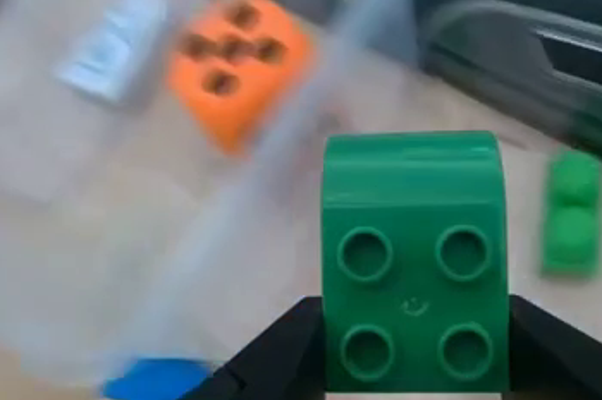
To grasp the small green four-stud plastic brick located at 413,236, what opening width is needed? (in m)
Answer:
The real width of the small green four-stud plastic brick located at 413,236 is roughly 0.029 m.
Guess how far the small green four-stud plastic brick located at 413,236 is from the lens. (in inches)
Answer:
Relative to the camera, the small green four-stud plastic brick located at 413,236 sits at a depth of 3.5 in.
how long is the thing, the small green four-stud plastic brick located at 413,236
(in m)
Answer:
The maximum extent of the small green four-stud plastic brick located at 413,236 is roughly 0.043 m.
